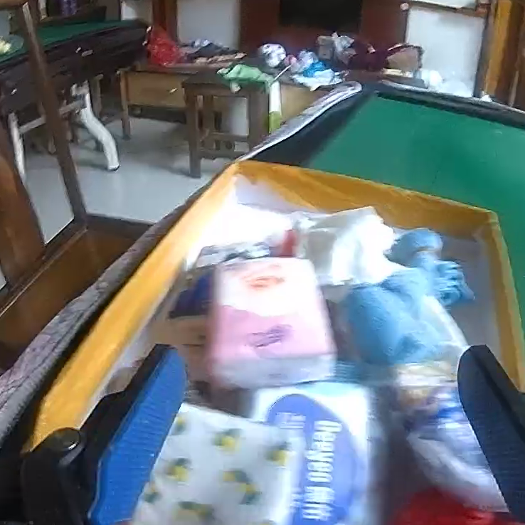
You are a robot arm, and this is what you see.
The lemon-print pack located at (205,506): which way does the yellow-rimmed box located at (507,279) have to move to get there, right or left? left
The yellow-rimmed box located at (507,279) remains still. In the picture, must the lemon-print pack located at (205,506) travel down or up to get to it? up
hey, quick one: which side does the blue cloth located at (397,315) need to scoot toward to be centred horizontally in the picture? left
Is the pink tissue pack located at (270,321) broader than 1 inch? yes
